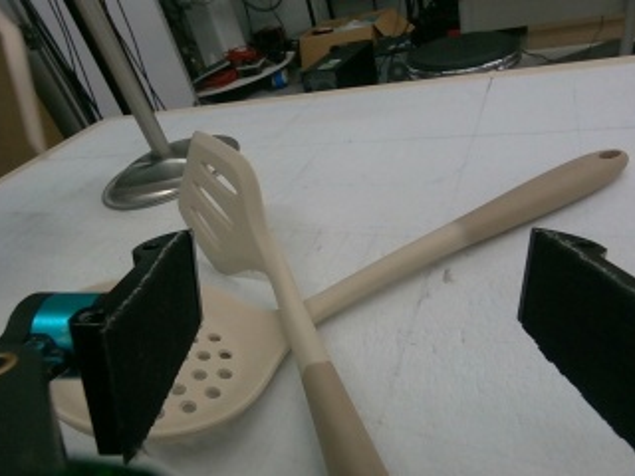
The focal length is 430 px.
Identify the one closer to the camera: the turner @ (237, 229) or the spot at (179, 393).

The spot at (179, 393).

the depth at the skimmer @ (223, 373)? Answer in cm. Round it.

20 cm.

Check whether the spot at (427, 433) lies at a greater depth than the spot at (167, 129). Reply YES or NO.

NO.

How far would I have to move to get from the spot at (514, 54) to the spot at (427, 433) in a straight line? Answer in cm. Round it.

125 cm.

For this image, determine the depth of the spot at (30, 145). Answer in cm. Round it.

194 cm.

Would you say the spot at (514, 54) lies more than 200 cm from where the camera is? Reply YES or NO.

NO.

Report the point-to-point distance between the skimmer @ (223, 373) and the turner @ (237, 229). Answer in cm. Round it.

9 cm.

